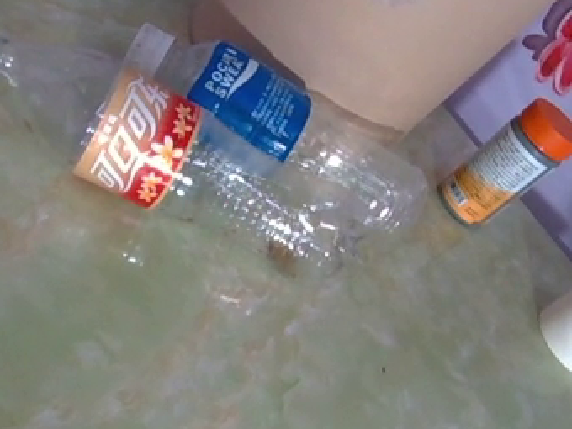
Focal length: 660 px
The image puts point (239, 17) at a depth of 451 mm.
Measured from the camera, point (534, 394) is 478 mm away.
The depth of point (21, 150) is 341 mm.
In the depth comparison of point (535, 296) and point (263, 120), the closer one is point (263, 120).
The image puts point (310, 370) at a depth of 363 mm.
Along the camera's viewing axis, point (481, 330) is 492 mm out.
